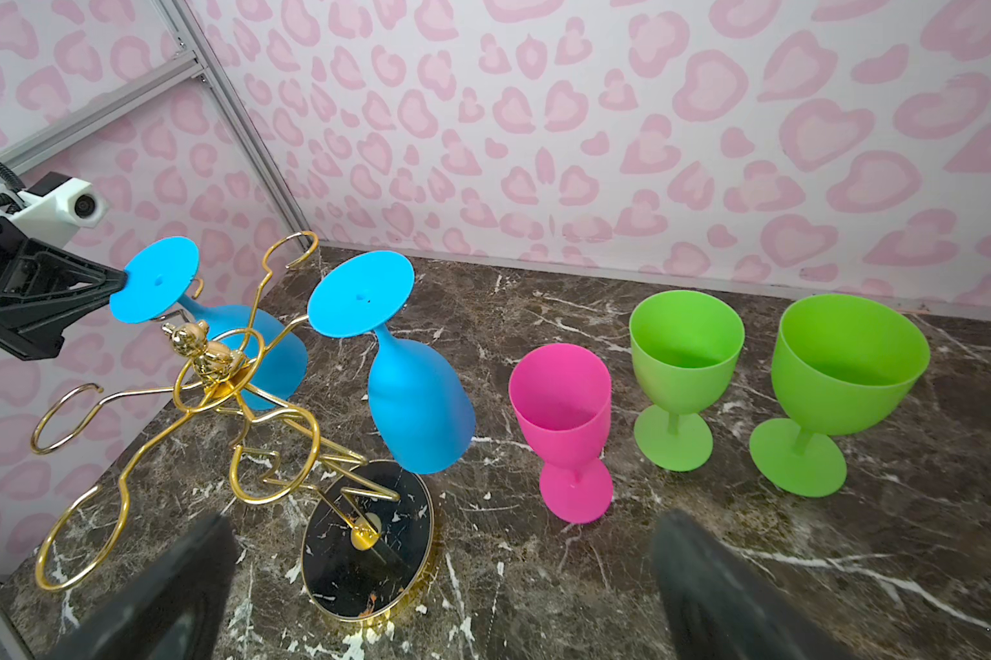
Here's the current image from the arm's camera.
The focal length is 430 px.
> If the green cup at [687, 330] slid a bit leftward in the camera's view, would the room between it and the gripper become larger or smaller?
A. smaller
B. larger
A
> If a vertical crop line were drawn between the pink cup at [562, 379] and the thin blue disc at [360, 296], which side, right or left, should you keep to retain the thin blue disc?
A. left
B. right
A
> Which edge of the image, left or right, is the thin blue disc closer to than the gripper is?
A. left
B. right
A
